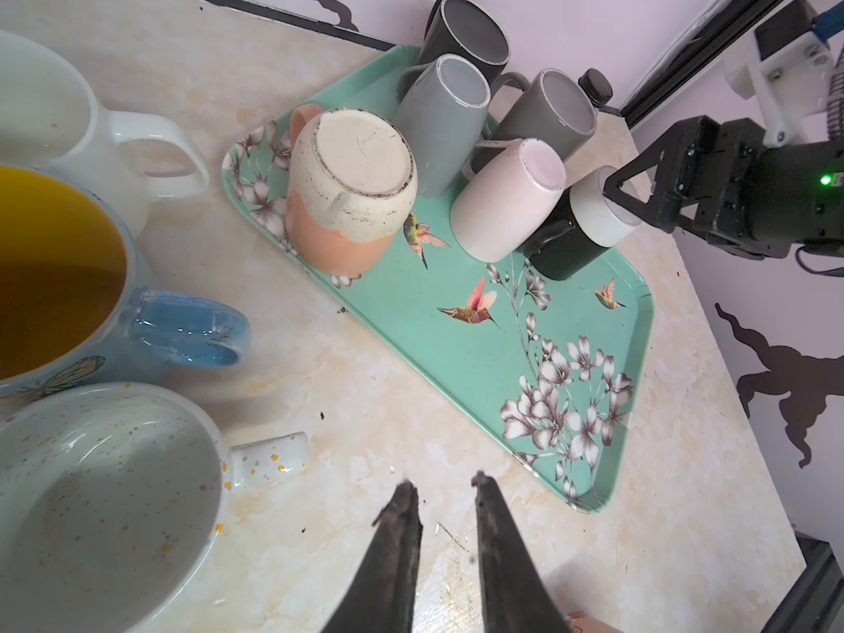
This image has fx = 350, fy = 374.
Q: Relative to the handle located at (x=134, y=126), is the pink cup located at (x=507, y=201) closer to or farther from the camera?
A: Farther
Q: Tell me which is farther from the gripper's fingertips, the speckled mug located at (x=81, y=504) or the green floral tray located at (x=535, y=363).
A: The green floral tray
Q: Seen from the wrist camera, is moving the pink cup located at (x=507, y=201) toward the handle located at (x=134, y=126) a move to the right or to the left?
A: Left
